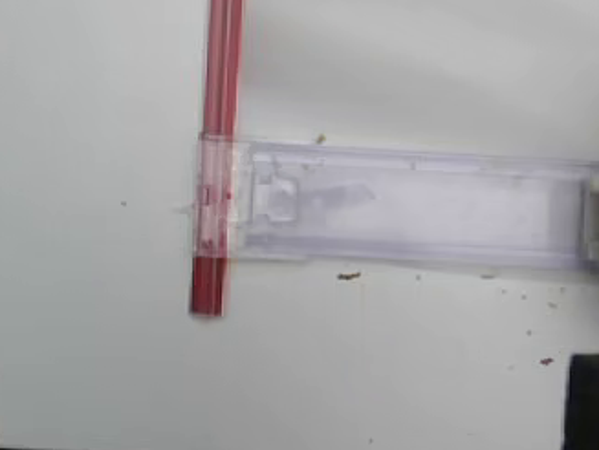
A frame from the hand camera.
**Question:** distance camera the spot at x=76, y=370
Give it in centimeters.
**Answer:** Around 28.7 cm

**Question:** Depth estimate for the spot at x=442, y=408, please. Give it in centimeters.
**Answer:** Around 28.9 cm

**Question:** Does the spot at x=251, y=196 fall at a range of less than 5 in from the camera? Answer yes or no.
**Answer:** No

